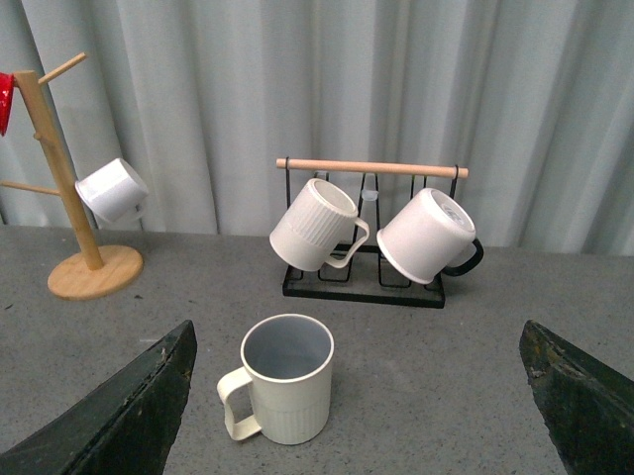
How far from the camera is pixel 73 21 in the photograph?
53.9 cm

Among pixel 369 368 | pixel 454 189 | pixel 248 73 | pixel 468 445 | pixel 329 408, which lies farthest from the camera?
pixel 248 73

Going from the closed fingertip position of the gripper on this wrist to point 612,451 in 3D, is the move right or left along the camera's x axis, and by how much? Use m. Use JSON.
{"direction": "right", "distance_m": 0.046}

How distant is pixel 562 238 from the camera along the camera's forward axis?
67.3 cm

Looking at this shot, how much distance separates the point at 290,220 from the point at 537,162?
1.327 feet

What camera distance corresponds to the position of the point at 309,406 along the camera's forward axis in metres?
0.34

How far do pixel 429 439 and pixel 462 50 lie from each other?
19.15 inches

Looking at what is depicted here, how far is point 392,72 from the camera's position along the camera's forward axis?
58.1cm

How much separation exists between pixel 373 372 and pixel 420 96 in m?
0.41

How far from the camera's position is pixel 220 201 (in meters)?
0.70

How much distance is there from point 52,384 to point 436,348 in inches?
17.17

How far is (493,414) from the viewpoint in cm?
39.7

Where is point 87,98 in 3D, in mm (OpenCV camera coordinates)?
(-344, -216, 585)

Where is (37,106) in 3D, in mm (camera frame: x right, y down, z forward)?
(-330, -160, 459)

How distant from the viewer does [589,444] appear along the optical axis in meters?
0.08

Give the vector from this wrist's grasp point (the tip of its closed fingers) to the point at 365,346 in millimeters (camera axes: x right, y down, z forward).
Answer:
(49, 104, 378)

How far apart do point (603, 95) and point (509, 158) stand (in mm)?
146

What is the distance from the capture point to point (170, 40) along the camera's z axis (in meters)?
0.54

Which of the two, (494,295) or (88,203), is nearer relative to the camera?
(88,203)

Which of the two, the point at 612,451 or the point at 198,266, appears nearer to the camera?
the point at 612,451

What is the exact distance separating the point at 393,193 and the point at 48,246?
0.59m

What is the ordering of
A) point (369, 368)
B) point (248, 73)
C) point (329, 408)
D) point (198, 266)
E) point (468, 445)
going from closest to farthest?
point (468, 445), point (329, 408), point (369, 368), point (248, 73), point (198, 266)

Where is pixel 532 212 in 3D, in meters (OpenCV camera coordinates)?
(0.376, -0.053, 0.687)

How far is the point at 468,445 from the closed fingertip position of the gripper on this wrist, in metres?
0.34

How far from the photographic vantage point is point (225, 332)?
0.50 m

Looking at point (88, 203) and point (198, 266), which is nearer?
point (88, 203)

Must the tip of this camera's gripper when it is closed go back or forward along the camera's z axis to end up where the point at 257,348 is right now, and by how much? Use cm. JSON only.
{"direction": "forward", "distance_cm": 27.7}
